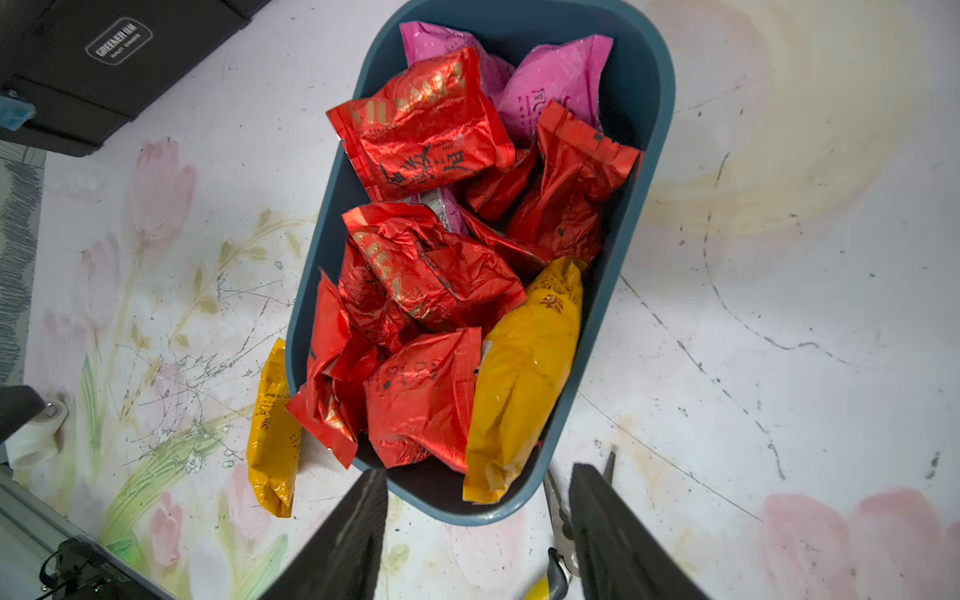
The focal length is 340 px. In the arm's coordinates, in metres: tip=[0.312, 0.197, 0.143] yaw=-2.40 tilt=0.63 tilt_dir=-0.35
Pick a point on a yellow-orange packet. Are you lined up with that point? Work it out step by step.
Yellow-orange packet: pixel (525, 373)
Going straight down, the gripper lands at: (497, 457)
Error right in the image ≈ 0.007 m
Error up in the image ≈ 0.026 m
Image right, in the arm's axes = (cos(yaw), sin(yaw)) = (cos(-2.40), sin(-2.40)) = (-0.737, -0.675)
Image up, in the arm's axes = (-sin(yaw), cos(yaw)) = (0.675, -0.737)
Move = error right × image right + error up × image up = 0.007 × (-0.737, -0.675) + 0.026 × (0.675, -0.737) = (0.012, -0.024) m
New position = tip + move = (0.312, 0.197) + (0.012, -0.024) = (0.324, 0.173) m
Distance to move = √(0.012² + (-0.024)²) = 0.027 m
Lined up (within 0.02 m)? 0.027 ≥ 0.02, so no
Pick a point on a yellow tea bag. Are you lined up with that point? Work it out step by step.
Yellow tea bag: pixel (271, 426)
Going straight down, the gripper lands at: (497, 457)
Error right in the image ≈ -0.178 m
Error up in the image ≈ -0.023 m (measured parallel to the ground, though from here the point appears above the landing spot)
Image right, in the arm's axes = (cos(yaw), sin(yaw)) = (cos(-2.40), sin(-2.40)) = (-0.737, -0.675)
Image up, in the arm's axes = (-sin(yaw), cos(yaw)) = (0.675, -0.737)
Move = error right × image right + error up × image up = -0.178 × (-0.737, -0.675) + (-0.023) × (0.675, -0.737) = (0.116, 0.137) m
New position = tip + move = (0.312, 0.197) + (0.116, 0.137) = (0.428, 0.334) m
Distance to move = √(0.116² + 0.137²) = 0.180 m
Lined up (within 0.02 m)? 0.180 ≥ 0.02, so no
